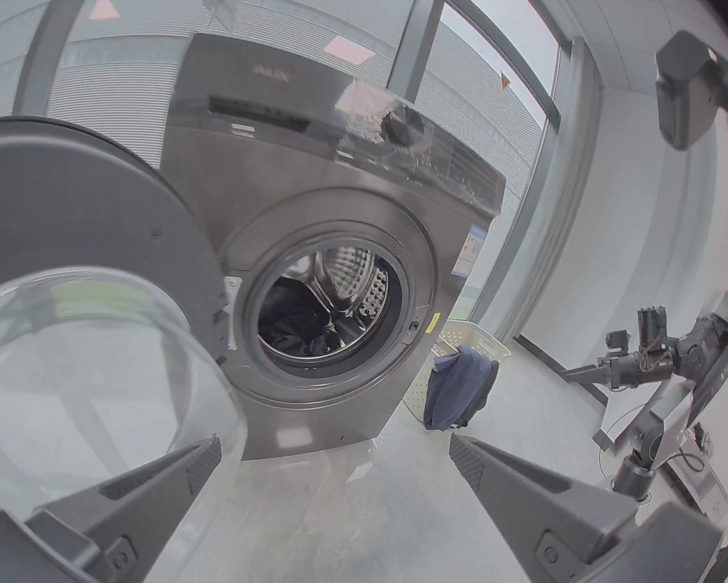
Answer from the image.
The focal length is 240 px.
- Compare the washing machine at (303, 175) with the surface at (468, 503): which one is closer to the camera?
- The washing machine at (303, 175)
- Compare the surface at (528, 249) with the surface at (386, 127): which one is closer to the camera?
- The surface at (386, 127)
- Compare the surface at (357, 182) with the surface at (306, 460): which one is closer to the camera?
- The surface at (357, 182)
